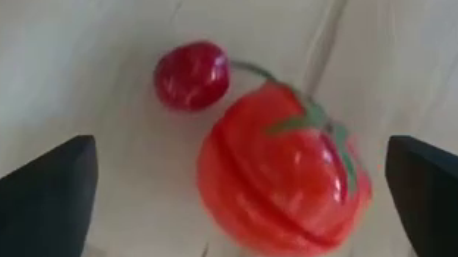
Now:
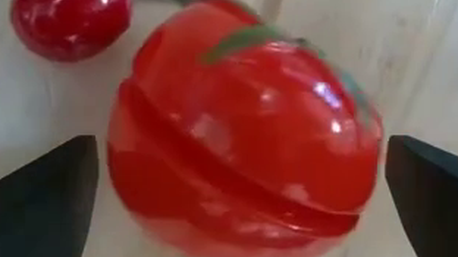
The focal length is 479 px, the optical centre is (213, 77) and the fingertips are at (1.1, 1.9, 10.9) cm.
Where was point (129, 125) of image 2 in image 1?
[216, 160]
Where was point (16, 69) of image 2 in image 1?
[148, 110]
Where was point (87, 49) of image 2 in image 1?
[198, 106]
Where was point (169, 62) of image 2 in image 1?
[244, 127]
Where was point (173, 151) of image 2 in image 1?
[239, 181]
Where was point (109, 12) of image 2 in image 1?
[215, 85]
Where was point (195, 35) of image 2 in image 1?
[262, 114]
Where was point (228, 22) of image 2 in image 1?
[283, 109]
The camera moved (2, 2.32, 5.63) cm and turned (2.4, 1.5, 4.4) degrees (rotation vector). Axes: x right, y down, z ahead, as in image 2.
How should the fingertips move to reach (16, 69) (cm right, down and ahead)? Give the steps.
Match in image 1: (148, 110)
Lens distortion: small
With the camera's turn undone = (148, 110) rotated by (-2.4, -1.5, -4.4) degrees = (138, 136)
Parallax in x = 138 − 16 = 122 px
Pixels from centre = 138 − 213 = -75 px
Depth = (focal length × move right − pixels from centre × move ahead) / parallax = (479 × 2 − (-75) × 5.63) / 122 = (958 − (-422.25)) / 122 = 1380.25 / 122 = 11.3 cm
Right of the camera = (x − centre x) × depth / focal length = (16 − 213) × 11.3 / 479 = -4.6 cm
Down from the camera = (y − centre y) × depth / focal length = (69 − 77) × 11.3 / 479 = -0.2 cm
From the fingertips = (right, down, depth) − fingertips = (-4.6, -0.2, 11.3) − (1.1, 1.9, 10.9) = (-5.7, -2.1, 0.4) cm
Between the fingers? no
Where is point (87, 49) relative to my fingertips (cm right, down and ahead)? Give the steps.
Match in image 1: (198, 106)
Lens distortion: small
With the camera's turn undone = (198, 106) rotated by (-2.4, -1.5, -4.4) degrees = (188, 128)
Parallax in x = 188 − 87 = 101 px
Pixels from centre = 188 − 213 = -25 px
Depth = (focal length × move right − pixels from centre × move ahead) / parallax = (479 × 2 − (-25) × 5.63) / 101 = (958 − (-140.75)) / 101 = 1098.75 / 101 = 10.9 cm
Right of the camera = (x − centre x) × depth / focal length = (87 − 213) × 10.9 / 479 = -2.9 cm
Down from the camera = (y − centre y) × depth / focal length = (49 − 77) × 10.9 / 479 = -0.6 cm
From the fingertips = (right, down, depth) − fingertips = (-2.9, -0.6, 10.9) − (1.1, 1.9, 10.9) = (-4.0, -2.5, 0.0) cm
Between the fingers? no
